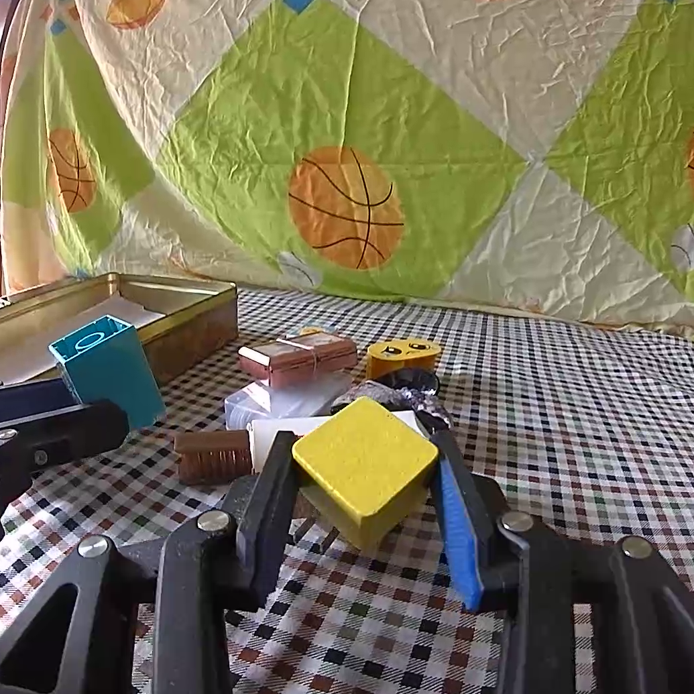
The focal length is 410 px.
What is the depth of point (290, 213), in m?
0.525
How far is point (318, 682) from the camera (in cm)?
9.9
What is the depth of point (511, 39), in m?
0.405
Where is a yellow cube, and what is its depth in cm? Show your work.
Pixel: (369, 465)
Endpoints: (318, 510), (409, 426)
Apparent span = sqrt((409 - 318)^2 + (510 - 426)^2) = 124 px
True span ≈ 3.3 cm
Depth = focal length * true span / apparent span = 410 * 3.3 / 124 = 10.9 cm
